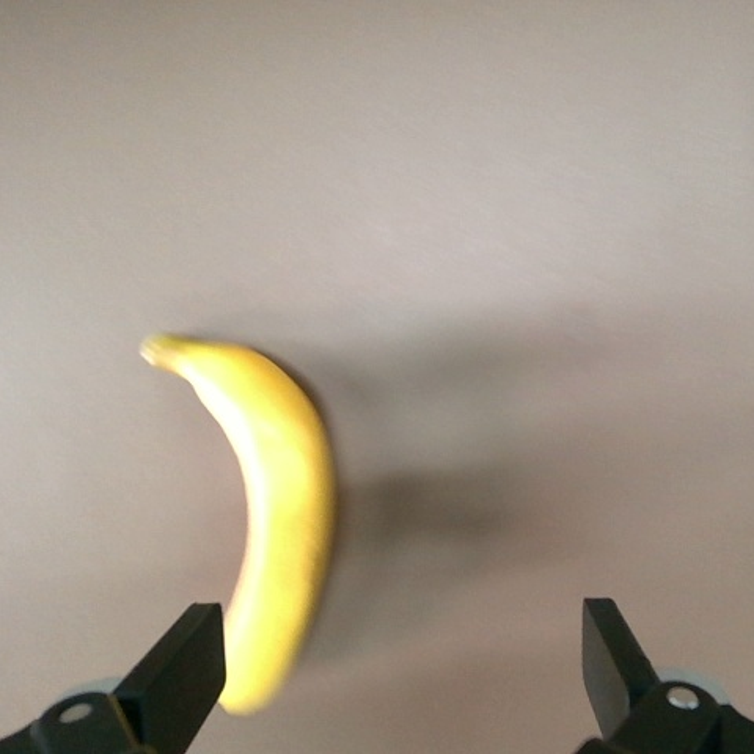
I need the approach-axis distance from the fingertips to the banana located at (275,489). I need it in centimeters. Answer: 11.2 cm or so.
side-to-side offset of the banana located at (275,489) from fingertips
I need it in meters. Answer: 0.067 m left to line up with the banana located at (275,489).
